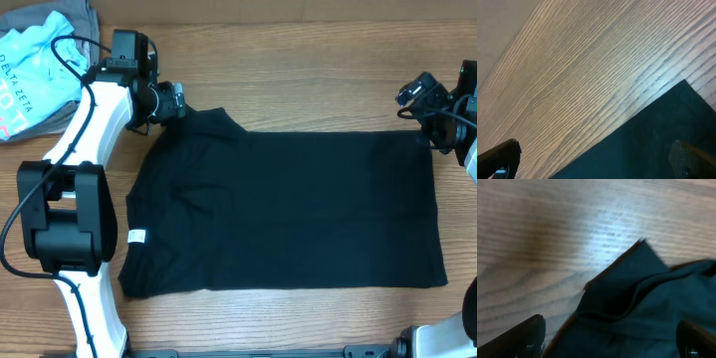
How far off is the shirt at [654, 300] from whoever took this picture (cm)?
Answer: 15.9 cm
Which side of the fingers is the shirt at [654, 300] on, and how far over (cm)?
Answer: 3.9 cm right
